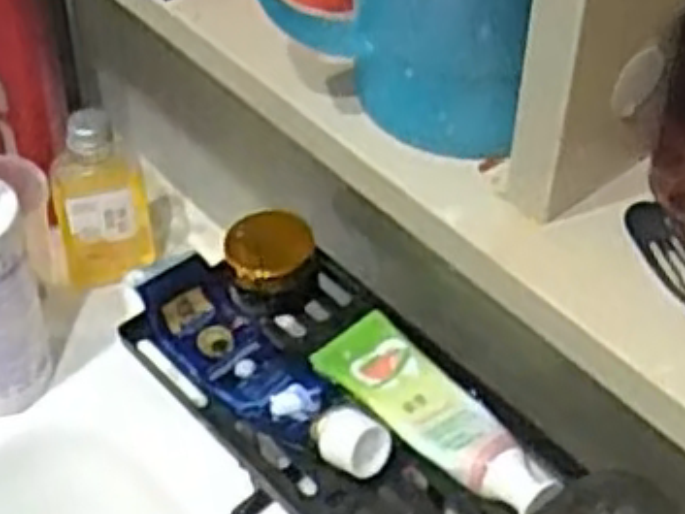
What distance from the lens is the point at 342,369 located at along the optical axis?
0.597 metres

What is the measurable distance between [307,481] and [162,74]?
288 millimetres

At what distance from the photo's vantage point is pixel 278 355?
613 millimetres

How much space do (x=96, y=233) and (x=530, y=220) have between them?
421mm

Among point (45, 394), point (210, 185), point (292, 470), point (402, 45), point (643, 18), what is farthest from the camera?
point (210, 185)

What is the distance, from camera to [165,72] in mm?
729

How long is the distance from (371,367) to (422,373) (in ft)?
0.084

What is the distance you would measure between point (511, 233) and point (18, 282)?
1.145 feet

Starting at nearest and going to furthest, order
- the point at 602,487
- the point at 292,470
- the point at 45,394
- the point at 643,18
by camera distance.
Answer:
the point at 643,18
the point at 602,487
the point at 292,470
the point at 45,394

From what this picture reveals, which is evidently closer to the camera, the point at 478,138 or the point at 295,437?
the point at 478,138

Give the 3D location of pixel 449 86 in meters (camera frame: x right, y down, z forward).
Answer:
(0.031, -0.050, 0.359)

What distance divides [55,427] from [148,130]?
0.200 meters

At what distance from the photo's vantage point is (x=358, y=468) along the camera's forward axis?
544 millimetres

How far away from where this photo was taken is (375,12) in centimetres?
35.9

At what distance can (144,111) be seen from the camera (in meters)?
0.765

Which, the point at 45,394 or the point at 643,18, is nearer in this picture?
the point at 643,18

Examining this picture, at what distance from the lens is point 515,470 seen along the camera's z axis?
1.778 ft

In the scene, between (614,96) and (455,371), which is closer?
(614,96)

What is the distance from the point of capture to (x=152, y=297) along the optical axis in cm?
61.4

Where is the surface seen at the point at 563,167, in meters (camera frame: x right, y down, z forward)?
(0.062, -0.025, 0.347)

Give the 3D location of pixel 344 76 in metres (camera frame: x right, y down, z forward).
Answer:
(0.001, -0.058, 0.396)

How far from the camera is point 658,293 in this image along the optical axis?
1.099 feet

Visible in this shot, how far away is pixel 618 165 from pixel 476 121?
0.043 meters
